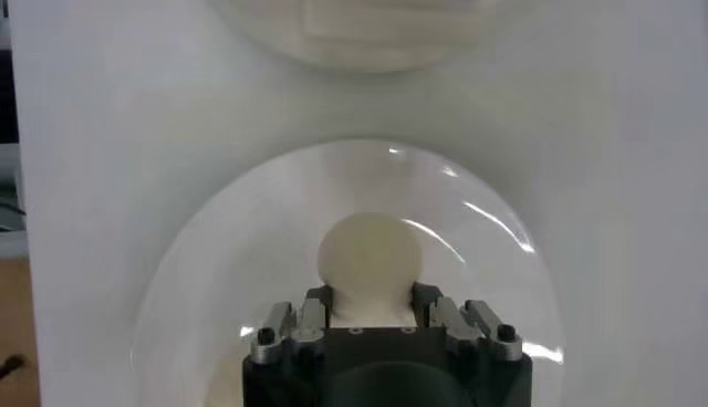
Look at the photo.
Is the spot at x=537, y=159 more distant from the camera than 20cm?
Yes.
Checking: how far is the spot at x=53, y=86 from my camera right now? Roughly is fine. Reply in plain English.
The depth is 25cm.
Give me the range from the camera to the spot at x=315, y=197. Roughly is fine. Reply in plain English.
I'd estimate 26cm.
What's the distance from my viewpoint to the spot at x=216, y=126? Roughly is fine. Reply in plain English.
Its depth is about 27cm.
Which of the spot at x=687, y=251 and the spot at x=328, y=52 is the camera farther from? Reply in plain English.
That would be the spot at x=687, y=251.
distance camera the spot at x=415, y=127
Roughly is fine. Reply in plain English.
Roughly 30cm from the viewpoint.
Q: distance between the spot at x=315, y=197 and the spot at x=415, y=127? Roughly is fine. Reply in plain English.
About 10cm, straight-line.
